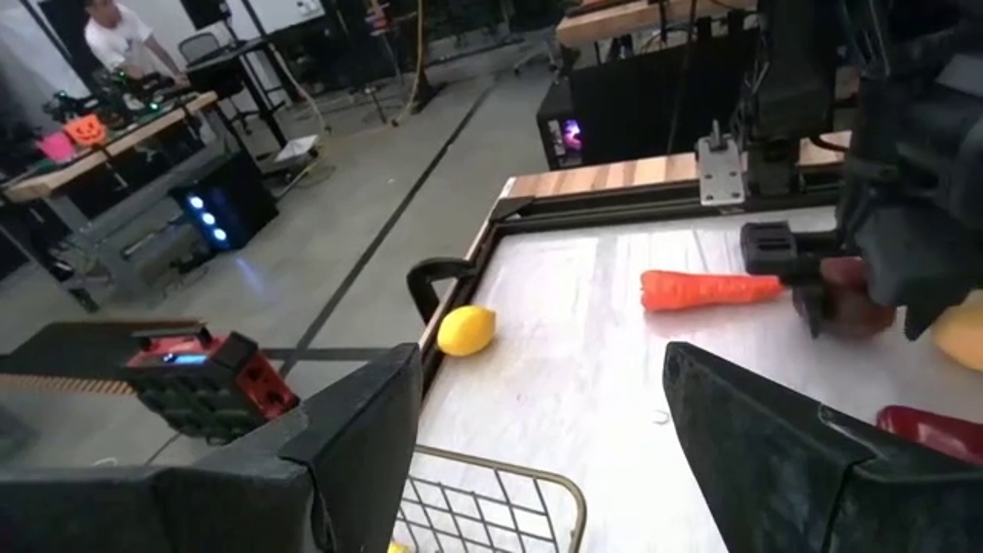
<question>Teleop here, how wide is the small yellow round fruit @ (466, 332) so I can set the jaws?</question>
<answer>2.4 inches</answer>
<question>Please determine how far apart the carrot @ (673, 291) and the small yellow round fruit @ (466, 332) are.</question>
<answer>8.6 inches</answer>
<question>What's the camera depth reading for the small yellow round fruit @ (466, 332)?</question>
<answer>21.1 inches</answer>
